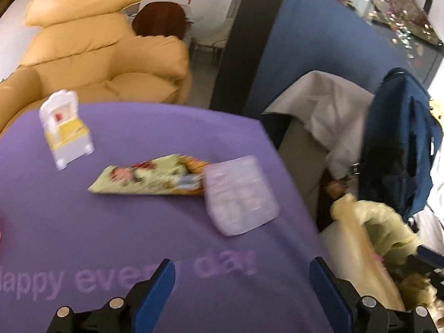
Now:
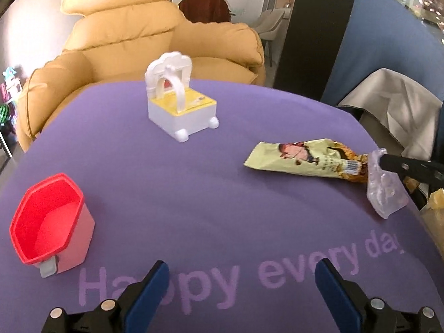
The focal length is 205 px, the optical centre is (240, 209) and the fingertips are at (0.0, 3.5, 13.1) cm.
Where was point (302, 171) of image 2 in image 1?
[133, 191]
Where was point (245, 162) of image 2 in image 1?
[90, 186]
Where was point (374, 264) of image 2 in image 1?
[201, 284]
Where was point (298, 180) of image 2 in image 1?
[135, 199]
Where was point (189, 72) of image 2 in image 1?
[74, 105]
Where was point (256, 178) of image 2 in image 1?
[99, 199]
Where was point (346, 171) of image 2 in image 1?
[181, 187]
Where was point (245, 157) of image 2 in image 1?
[93, 181]
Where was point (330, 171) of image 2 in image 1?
[161, 188]
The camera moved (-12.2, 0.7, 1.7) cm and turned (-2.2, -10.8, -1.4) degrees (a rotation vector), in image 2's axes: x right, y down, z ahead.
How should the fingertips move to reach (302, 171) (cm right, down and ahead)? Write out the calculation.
Match in image 1: (133, 191)
Lens distortion: too large to triangulate
Estimated depth: about 17.4 cm
Right of the camera: about 5.5 cm
Down from the camera: about -3.4 cm
Offset = (right, down, depth) - fingertips = (5.5, -3.4, 17.4) - (0.0, 3.5, 13.1) = (5.5, -6.9, 4.3) cm
Between the fingers? no
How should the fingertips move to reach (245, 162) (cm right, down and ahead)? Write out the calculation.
Match in image 1: (90, 186)
Lens distortion: too large to triangulate
Estimated depth: about 17.5 cm
Right of the camera = (x - centre x) * depth / focal length = (245 - 240) * 17.5 / 205 = 0.4 cm
Down from the camera = (y - centre y) * depth / focal length = (162 - 209) * 17.5 / 205 = -4.0 cm
Offset = (right, down, depth) - fingertips = (0.4, -4.0, 17.5) - (0.0, 3.5, 13.1) = (0.4, -7.5, 4.4) cm
Between the fingers? no
